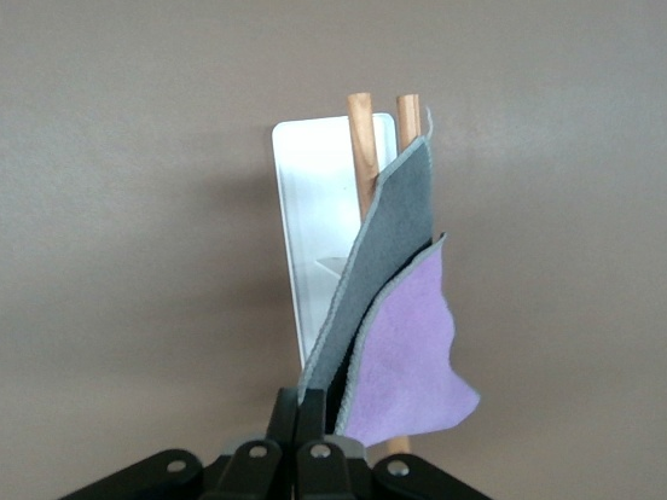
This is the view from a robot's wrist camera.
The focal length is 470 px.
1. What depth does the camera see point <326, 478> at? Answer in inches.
roughly 4 inches
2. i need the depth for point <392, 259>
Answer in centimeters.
roughly 22 centimeters
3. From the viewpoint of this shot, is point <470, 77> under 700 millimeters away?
yep
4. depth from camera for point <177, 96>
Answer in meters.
roughly 0.37 meters
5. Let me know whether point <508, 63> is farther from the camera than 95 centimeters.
nope
